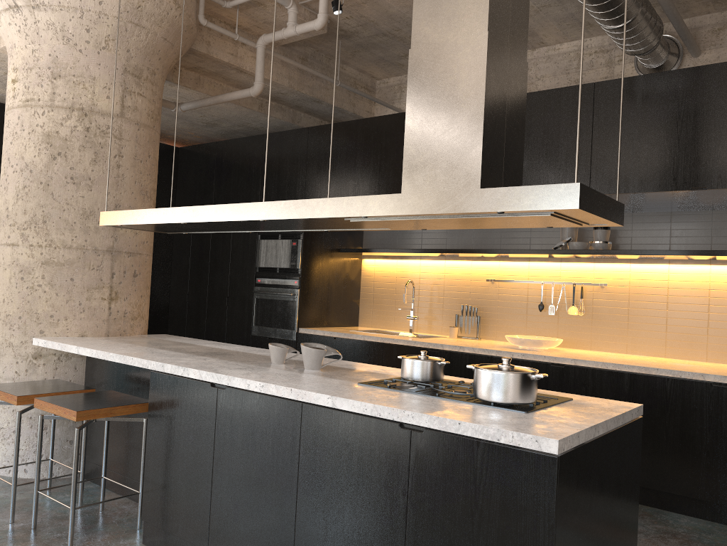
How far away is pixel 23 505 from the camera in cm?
372

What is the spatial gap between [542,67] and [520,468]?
4.95 meters

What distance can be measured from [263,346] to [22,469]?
9.33ft

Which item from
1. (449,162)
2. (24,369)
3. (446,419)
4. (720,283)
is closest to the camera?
(446,419)

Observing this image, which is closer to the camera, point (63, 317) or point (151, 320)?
point (63, 317)

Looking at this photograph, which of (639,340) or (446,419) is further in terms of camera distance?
(639,340)

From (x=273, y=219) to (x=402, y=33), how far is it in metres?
3.54

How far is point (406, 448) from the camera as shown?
2.29m

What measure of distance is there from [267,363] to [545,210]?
1.81 meters

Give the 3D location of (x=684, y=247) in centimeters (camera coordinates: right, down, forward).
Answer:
(265, -21, 519)

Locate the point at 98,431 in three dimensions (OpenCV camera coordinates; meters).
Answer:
(-1.76, 1.05, 4.18)

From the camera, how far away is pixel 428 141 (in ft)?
8.69

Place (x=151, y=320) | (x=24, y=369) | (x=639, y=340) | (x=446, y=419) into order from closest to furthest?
(x=446, y=419) < (x=24, y=369) < (x=639, y=340) < (x=151, y=320)

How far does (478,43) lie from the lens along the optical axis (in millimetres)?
2527

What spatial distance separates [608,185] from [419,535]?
3250 mm

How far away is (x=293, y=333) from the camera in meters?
6.46

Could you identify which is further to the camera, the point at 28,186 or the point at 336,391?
the point at 28,186

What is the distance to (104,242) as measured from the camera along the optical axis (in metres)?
4.39

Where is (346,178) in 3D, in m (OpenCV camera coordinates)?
(-0.17, -0.92, 6.14)

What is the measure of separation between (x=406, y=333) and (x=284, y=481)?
13.1ft

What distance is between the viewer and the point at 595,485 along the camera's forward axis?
2247 millimetres

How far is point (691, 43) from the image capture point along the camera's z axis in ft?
16.3

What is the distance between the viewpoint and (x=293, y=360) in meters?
3.62
